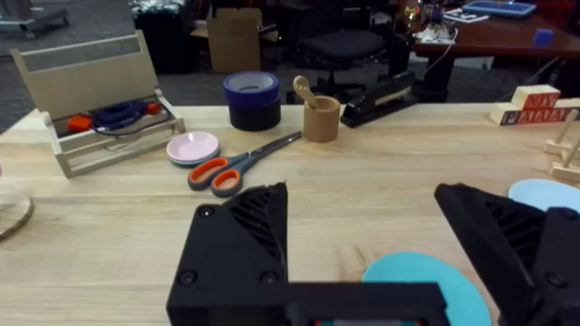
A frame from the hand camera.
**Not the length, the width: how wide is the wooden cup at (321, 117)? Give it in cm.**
Looks like 6cm.

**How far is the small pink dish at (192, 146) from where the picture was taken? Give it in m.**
The camera is 0.53m from the small pink dish at (192, 146).

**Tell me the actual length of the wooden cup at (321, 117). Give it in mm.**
Roughly 79mm.

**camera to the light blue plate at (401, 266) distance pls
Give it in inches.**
The light blue plate at (401, 266) sits about 14in away.

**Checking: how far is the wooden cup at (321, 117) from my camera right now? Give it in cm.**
It's 52cm away.

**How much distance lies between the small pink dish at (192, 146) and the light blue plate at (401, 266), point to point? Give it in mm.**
It's about 354mm.

